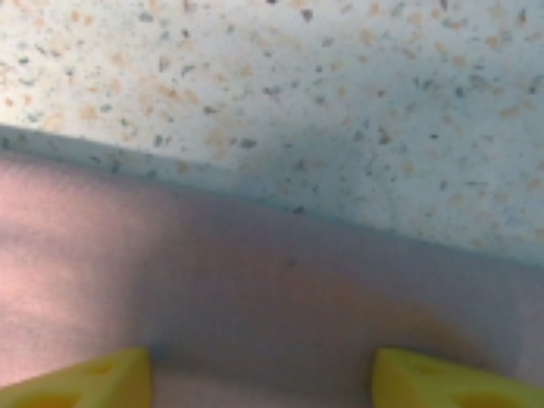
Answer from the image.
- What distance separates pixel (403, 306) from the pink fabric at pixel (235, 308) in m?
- ~0.038 m
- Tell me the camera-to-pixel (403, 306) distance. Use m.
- ~0.091 m
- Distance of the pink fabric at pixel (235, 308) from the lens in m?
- ~0.093 m
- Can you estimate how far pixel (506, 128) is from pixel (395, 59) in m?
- ~0.028 m
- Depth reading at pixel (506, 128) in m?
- ~0.089 m
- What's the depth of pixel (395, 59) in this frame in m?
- ~0.089 m
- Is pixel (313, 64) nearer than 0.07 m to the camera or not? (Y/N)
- N
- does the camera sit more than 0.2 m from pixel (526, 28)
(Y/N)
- N
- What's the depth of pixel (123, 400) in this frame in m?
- ~0.075 m
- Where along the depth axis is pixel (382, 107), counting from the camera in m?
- ~0.090 m
